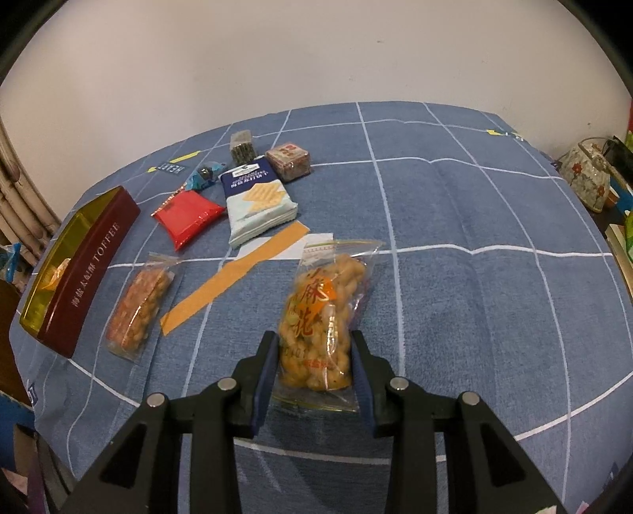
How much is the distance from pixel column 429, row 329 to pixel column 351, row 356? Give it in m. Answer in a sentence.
I'd say 0.053 m.
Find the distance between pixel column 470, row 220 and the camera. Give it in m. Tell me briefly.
Close to 0.161 m.
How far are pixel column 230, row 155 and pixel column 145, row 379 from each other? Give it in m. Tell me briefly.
Around 0.303 m, point to point.
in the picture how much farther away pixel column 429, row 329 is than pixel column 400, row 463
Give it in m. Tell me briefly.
About 0.078 m.
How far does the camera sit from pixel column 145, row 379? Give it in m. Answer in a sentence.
The depth is 0.131 m.
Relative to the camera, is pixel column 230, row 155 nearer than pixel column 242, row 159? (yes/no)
No.
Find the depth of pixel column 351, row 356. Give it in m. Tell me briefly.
Looks like 0.102 m.
